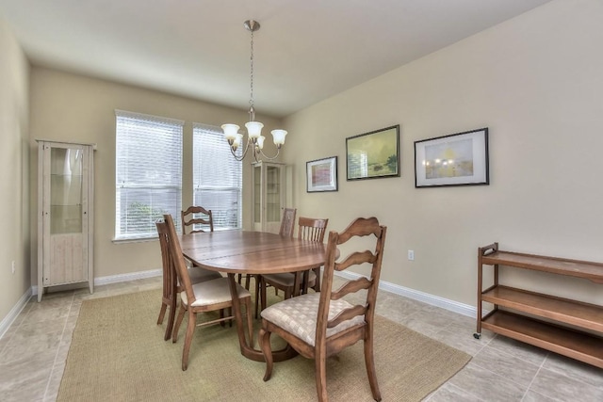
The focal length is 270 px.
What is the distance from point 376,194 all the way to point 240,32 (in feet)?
7.72

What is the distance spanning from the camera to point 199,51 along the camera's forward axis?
2.84m

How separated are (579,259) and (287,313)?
2.24m

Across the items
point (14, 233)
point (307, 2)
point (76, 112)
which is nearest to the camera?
point (307, 2)

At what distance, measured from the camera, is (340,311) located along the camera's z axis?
1.57 metres

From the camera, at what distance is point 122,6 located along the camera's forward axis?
2.17m

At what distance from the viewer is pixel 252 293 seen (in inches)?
128

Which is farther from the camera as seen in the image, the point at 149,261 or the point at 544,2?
the point at 149,261

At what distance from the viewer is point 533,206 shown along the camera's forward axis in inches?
88.9

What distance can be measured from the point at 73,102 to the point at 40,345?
2.83 m

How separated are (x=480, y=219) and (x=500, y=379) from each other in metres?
1.36

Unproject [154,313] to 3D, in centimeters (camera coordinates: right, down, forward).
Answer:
(-143, 110, 263)

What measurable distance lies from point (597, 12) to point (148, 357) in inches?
161

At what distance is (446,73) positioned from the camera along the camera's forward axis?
9.18 ft

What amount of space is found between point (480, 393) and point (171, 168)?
4175 mm

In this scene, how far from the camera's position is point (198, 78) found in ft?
11.4

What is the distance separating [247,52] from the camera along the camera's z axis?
287cm

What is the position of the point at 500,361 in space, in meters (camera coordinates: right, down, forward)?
(1.38, 1.12, 1.88)

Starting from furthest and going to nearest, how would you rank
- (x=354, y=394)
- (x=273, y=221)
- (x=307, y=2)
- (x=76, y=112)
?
(x=273, y=221)
(x=76, y=112)
(x=307, y=2)
(x=354, y=394)

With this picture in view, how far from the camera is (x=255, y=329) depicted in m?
2.38

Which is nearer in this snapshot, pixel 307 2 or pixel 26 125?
pixel 307 2

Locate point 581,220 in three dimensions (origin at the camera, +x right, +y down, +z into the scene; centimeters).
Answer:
(210, 15, 204)

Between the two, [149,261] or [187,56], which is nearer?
[187,56]
